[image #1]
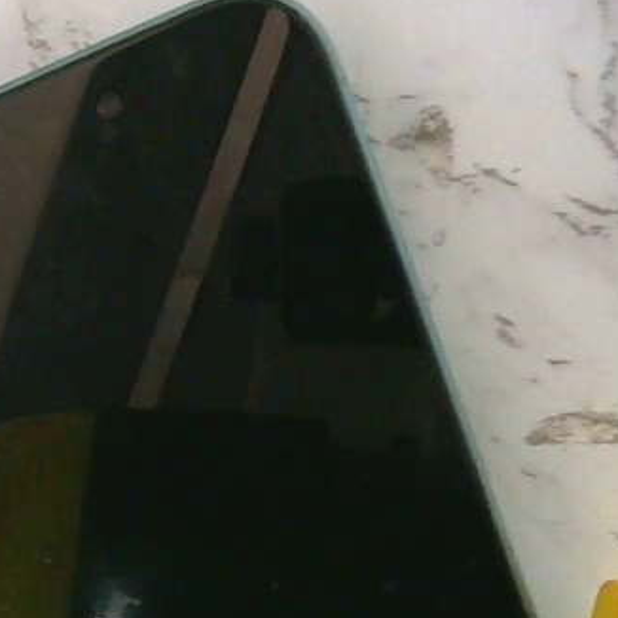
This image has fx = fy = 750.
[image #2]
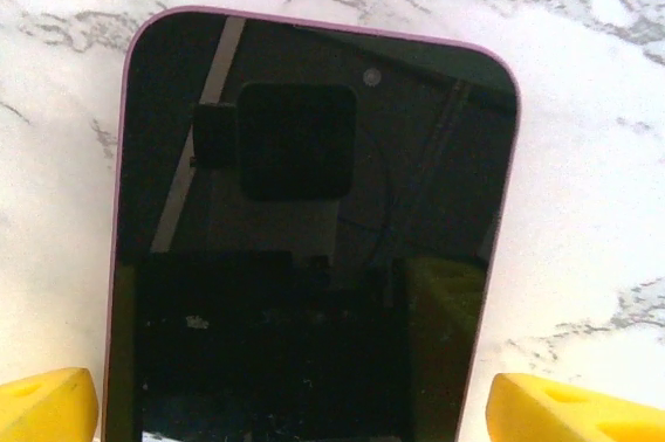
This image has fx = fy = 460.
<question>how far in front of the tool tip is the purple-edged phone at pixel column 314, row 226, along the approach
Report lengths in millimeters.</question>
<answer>7 mm</answer>
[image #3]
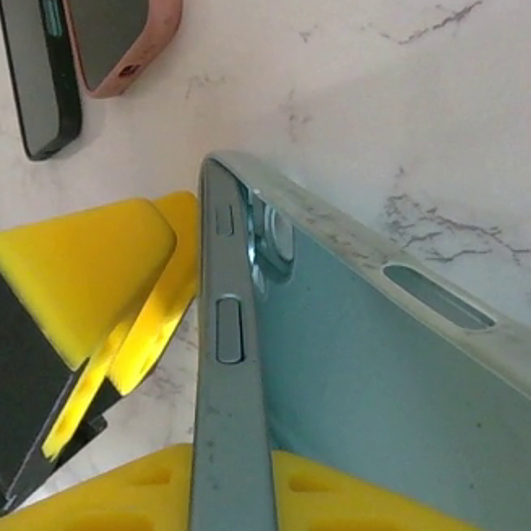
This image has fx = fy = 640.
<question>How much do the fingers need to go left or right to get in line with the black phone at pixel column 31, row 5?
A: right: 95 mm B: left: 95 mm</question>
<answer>B</answer>
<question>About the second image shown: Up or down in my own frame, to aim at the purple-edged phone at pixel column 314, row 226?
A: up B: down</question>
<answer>A</answer>
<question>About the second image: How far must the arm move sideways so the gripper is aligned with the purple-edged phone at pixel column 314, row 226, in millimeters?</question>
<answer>right: 4 mm</answer>
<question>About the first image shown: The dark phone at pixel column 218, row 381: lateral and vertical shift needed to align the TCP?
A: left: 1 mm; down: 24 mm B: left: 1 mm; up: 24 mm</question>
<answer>B</answer>
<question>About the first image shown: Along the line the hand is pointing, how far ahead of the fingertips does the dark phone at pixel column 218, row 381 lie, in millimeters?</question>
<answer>16 mm</answer>
